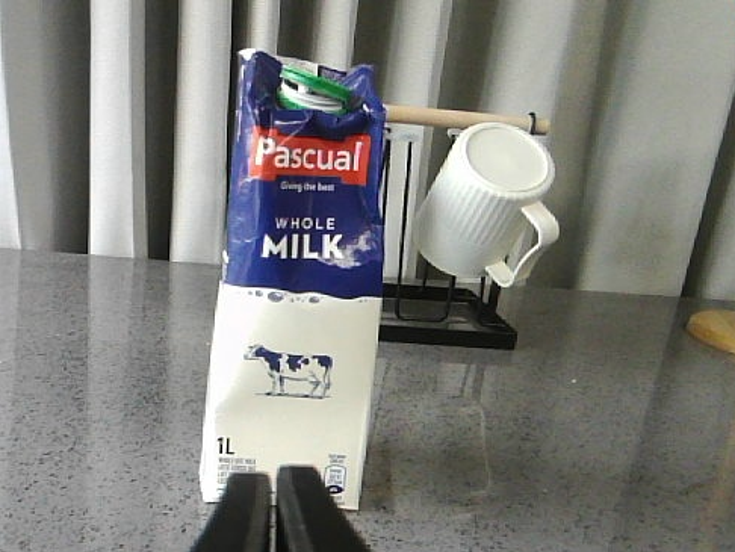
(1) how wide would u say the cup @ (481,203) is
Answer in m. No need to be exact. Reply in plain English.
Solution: The estimated width of the cup @ (481,203) is 0.10 meters.
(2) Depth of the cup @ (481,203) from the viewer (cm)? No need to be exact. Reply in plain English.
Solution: Relative to the camera, the cup @ (481,203) sits at a depth of 53 centimeters.
